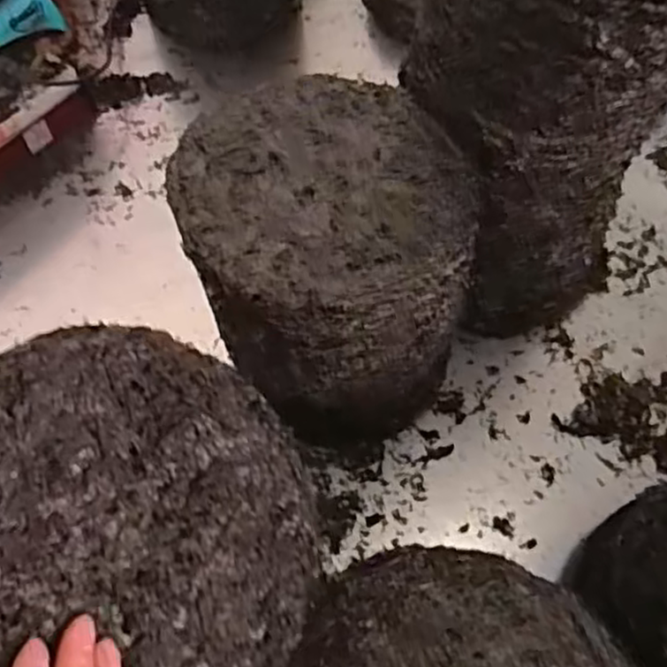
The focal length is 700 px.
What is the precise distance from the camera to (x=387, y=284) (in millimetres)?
425

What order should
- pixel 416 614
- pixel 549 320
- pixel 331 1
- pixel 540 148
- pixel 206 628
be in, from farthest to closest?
1. pixel 331 1
2. pixel 549 320
3. pixel 540 148
4. pixel 416 614
5. pixel 206 628

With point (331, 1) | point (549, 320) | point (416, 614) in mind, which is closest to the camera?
point (416, 614)

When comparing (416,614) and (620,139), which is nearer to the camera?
(416,614)

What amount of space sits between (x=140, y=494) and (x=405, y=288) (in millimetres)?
196

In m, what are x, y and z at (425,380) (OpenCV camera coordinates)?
(0.078, 0.040, 0.588)

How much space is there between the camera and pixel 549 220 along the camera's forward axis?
0.57 meters

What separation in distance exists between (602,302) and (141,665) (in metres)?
0.56

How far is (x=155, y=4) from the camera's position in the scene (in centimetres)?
90.1

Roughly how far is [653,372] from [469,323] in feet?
0.61

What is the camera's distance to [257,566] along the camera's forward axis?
0.37 m

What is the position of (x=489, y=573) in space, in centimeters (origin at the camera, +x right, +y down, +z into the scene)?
(9.5, 14.6, 42.2)

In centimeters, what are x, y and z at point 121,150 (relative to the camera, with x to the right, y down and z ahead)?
(-24.1, -20.9, 81.5)

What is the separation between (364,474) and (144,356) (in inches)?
12.83

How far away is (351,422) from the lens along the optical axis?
604 millimetres

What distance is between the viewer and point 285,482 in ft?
1.28

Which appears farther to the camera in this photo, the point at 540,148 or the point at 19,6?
the point at 19,6

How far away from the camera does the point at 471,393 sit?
0.66 m

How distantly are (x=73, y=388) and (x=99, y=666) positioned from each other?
0.12 metres

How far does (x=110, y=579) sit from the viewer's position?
32.0 cm

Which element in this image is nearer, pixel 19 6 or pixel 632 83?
pixel 632 83

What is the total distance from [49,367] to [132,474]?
6.3cm

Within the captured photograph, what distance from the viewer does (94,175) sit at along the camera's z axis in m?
0.79
